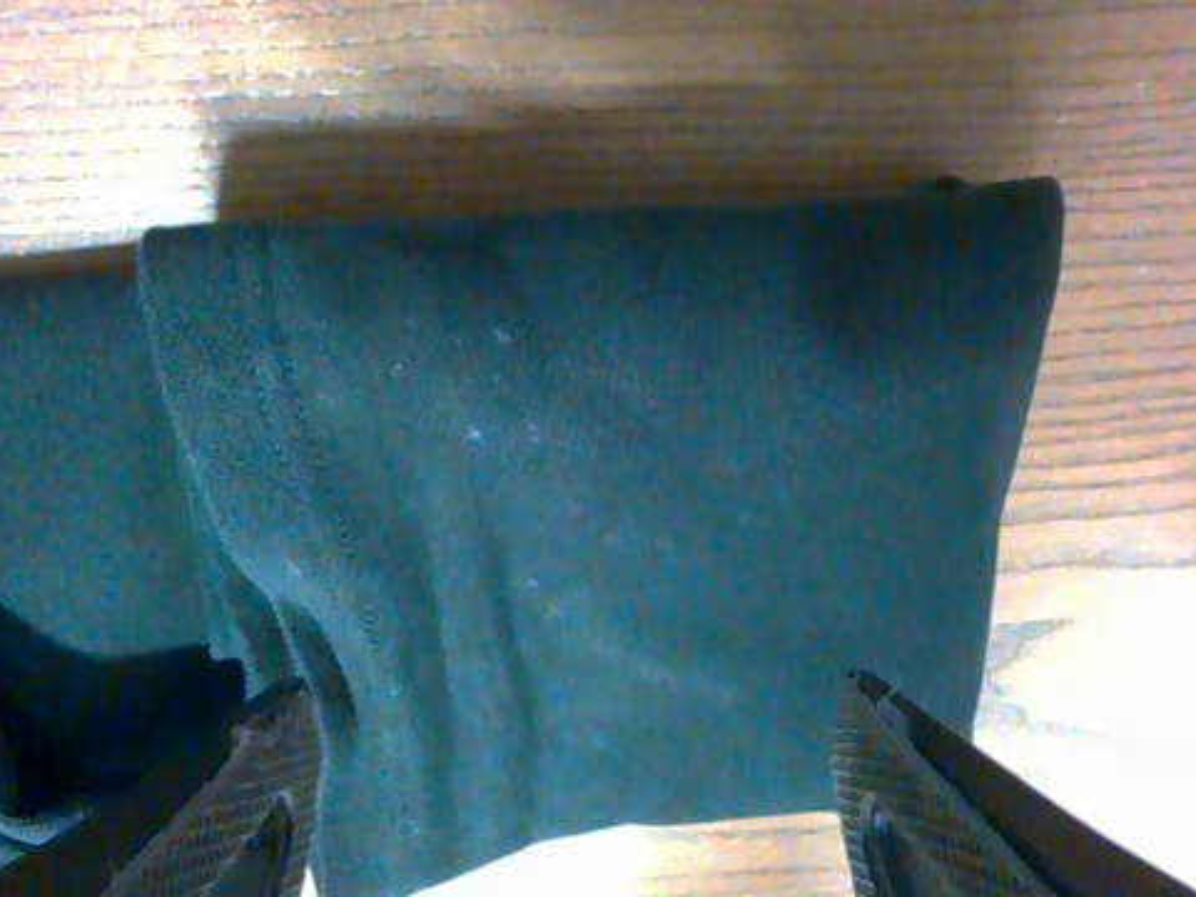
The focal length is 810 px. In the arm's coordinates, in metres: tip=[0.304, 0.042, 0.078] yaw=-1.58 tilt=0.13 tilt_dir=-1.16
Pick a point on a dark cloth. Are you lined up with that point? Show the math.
Dark cloth: pixel (586, 482)
Spot straight below the gripper: (535, 518)
Gap right in the image ~ 0.009 m
Gap up in the image ~ 0.007 m
Image right, in the arm's axes = (cos(yaw), sin(yaw)) = (cos(-1.58), sin(-1.58)) = (-0.009, -1.000)
Image up, in the arm's axes = (-sin(yaw), cos(yaw)) = (1.000, -0.009)
Move = gap right * image right + gap up * image up = 0.009 * (-0.009, -1.000) + 0.007 * (1.000, -0.009) = (0.007, -0.009) m
Goal = tip + move = (0.304, 0.042) + (0.007, -0.009) = (0.311, 0.033) m
Length of the move = sqrt(0.007**2 + (-0.009)**2) = 0.011 m
Lined up (within 0.02 m)? 0.011 < 0.02, so yes
